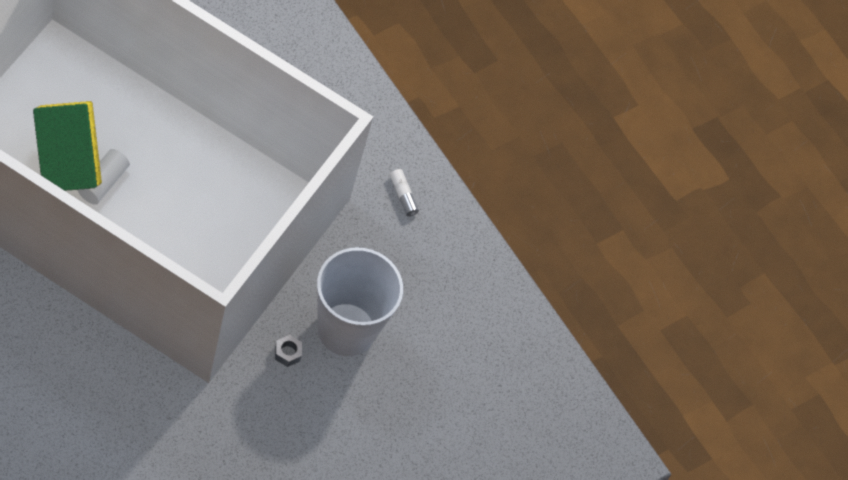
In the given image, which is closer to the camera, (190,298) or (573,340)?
(190,298)

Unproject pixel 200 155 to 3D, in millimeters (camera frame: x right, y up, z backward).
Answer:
(-231, 87, -2763)

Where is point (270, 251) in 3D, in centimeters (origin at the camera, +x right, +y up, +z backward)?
(-14.6, -1.1, -254.3)

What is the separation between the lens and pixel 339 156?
102.17 inches

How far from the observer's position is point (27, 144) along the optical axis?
273.6 centimetres

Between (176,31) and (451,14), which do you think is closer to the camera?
(176,31)

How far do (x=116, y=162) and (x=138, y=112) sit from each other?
83 millimetres

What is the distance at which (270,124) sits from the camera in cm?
272.3

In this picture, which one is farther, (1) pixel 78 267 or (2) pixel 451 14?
(2) pixel 451 14

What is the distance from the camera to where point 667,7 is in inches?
160.34

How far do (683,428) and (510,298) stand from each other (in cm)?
104.8

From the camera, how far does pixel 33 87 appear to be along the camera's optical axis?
276.9 centimetres

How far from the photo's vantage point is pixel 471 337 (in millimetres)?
2718

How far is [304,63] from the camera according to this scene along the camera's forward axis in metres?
2.840

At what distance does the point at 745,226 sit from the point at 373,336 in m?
1.373

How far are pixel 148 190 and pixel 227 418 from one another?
0.264 metres

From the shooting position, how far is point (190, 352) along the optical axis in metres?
2.616
